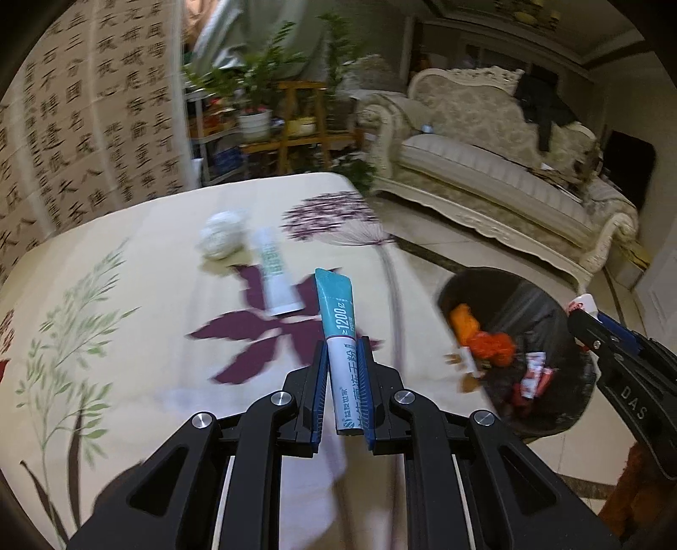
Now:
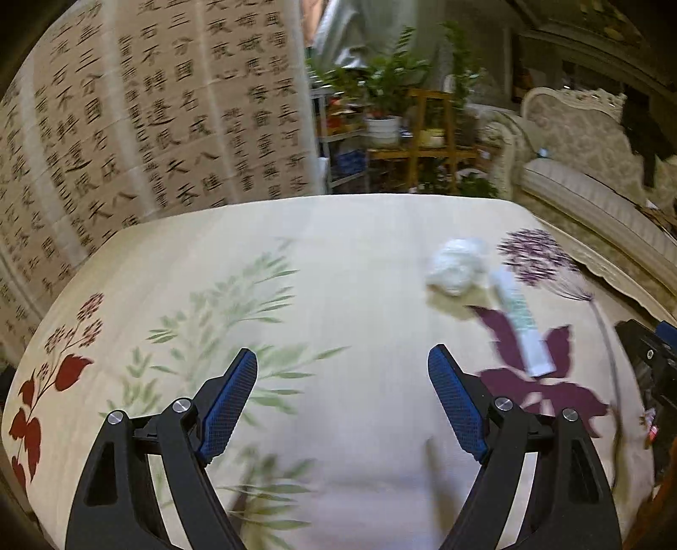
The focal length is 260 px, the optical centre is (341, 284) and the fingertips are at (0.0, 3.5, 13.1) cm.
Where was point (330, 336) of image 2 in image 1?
[132, 302]
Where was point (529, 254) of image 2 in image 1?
[317, 213]
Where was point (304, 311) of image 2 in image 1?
[122, 288]
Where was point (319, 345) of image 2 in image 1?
[125, 309]
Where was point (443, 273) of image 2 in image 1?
[204, 241]
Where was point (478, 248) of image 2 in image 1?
[240, 216]
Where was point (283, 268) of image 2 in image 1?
[117, 260]
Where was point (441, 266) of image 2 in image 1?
[202, 236]
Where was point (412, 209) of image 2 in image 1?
[224, 196]
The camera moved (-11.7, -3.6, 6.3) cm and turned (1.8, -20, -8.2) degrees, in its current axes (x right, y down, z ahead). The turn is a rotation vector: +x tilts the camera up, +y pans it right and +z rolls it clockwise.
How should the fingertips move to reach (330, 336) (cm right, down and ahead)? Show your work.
Same point in image 1: (132, 302)
Lens distortion: too large to triangulate
Estimated depth ≈ 18.2 cm
Right of the camera = (x - centre x) × depth / focal length = (330 - 341) × 18.2 / 260 = -0.8 cm
Down from the camera = (y - centre y) × depth / focal length = (336 - 284) × 18.2 / 260 = 3.6 cm
From the fingertips = (right, down, depth) - fingertips = (-0.8, 3.6, 18.2) - (0.0, 3.5, 13.1) = (-0.8, 0.1, 5.1) cm
Between the fingers? no
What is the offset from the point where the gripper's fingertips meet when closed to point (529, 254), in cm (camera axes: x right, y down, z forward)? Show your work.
Same point in image 1: (317, 213)
Lens distortion: too large to triangulate
Estimated depth ≈ 22.7 cm
Right of the camera ≈ 20.4 cm
Down from the camera ≈ -3.3 cm
From the fingertips = (right, down, depth) - fingertips = (20.4, -3.3, 22.7) - (0.0, 3.5, 13.1) = (20.4, -6.8, 9.6) cm
Between the fingers? no
